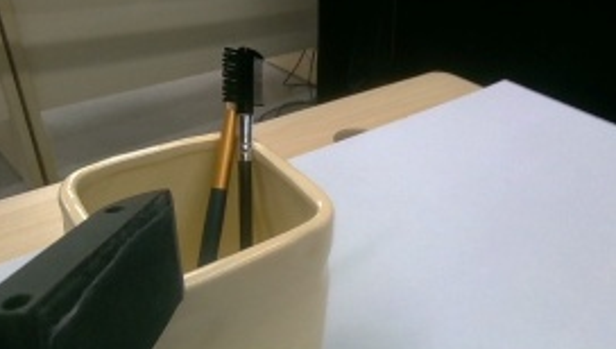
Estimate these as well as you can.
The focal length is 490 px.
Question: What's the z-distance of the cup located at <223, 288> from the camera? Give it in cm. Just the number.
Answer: 15.7

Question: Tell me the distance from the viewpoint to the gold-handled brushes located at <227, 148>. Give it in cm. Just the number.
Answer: 22.1

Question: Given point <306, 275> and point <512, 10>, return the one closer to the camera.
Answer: point <306, 275>

